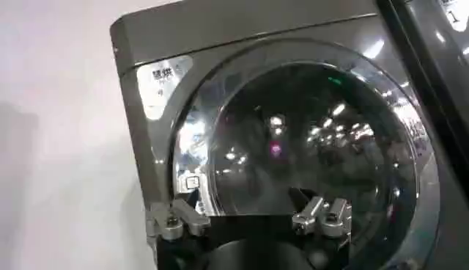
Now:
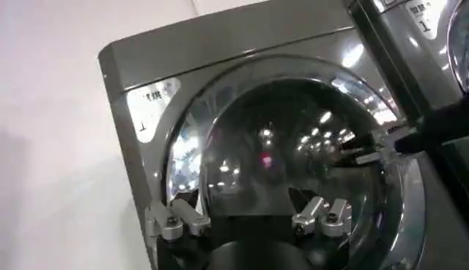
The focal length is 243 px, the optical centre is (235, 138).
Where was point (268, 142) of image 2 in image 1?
[278, 131]
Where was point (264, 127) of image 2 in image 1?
[274, 114]
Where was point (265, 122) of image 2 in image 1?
[276, 110]
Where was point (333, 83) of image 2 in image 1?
[351, 71]
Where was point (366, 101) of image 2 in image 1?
[385, 94]
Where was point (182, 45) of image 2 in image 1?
[196, 22]
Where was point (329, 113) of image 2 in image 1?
[344, 104]
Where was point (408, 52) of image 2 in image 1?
[433, 43]
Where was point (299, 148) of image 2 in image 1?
[309, 139]
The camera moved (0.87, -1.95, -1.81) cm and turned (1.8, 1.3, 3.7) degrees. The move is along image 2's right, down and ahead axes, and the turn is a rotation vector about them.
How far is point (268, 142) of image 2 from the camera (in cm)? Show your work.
Same point in image 1: (278, 131)
Lens distortion: small
With the camera's turn undone = (278, 131) rotated by (-1.8, -1.3, -3.7) degrees = (272, 136)
Disparity in y = 136 - 142 = -6 px, too small to triangulate
Depth: about 55.1 cm
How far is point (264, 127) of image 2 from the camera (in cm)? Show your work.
Same point in image 1: (274, 114)
Lens distortion: small
With the camera's turn undone = (274, 114) rotated by (-1.8, -1.3, -3.7) degrees = (267, 119)
Disparity in y = 119 - 127 = -8 px, too small to triangulate
Depth: about 55.1 cm
